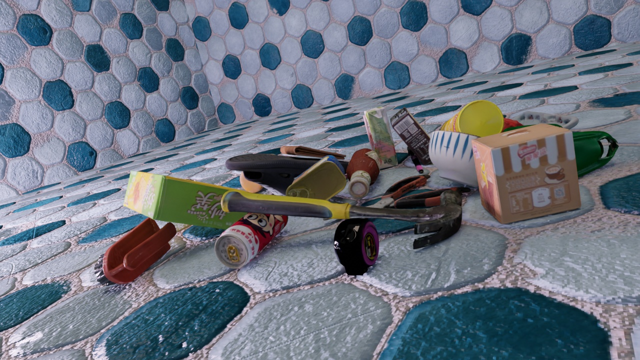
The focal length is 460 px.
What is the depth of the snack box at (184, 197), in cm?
78.9
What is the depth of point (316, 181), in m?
0.767
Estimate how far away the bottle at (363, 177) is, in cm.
82.1
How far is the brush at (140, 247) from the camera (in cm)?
68.6
